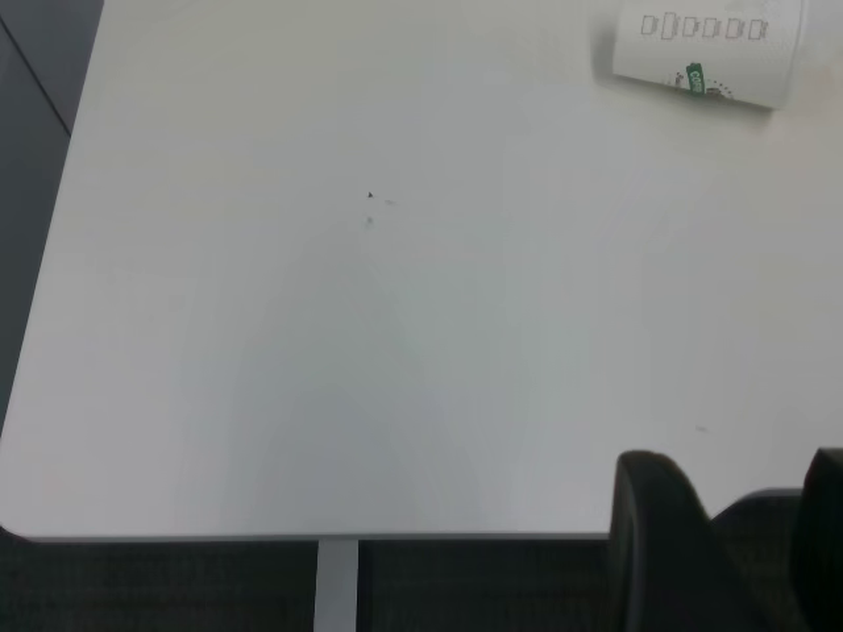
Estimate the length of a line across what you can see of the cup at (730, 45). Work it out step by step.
Actual size ≈ 11.8 cm
Endpoints: (616, 28), (795, 55)
Apparent size = √((795 − 616)² + (55 − 28)²) = 181 px
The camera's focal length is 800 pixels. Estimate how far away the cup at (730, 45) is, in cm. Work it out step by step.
Depth = focal length × actual size / apparent size = 800 × 11.8 / 181 = 52.2 cm
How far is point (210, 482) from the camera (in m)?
0.475
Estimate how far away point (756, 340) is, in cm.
50.7
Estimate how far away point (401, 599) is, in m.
1.252
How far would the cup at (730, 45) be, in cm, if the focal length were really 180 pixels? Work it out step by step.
Depth = focal length × actual size / apparent size = 180 × 11.8 / 181 = 11.7 cm
